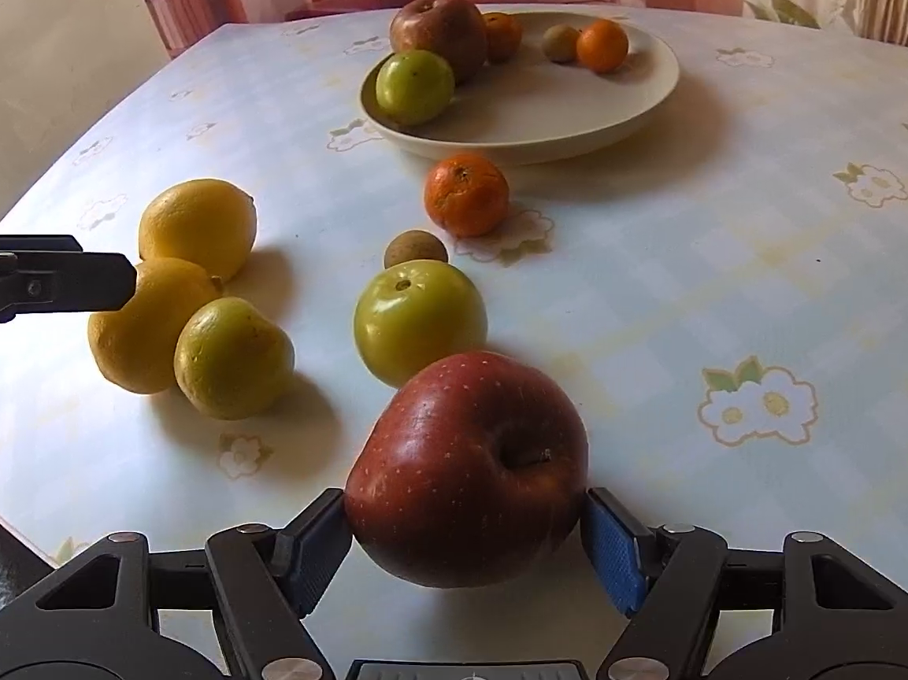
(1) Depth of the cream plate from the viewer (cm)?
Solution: 33.0 cm
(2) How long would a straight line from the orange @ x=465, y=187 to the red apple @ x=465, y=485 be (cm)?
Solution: 16.5 cm
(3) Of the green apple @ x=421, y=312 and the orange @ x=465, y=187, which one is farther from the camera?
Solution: the orange
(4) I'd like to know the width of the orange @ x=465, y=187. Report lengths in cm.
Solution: 3.8 cm
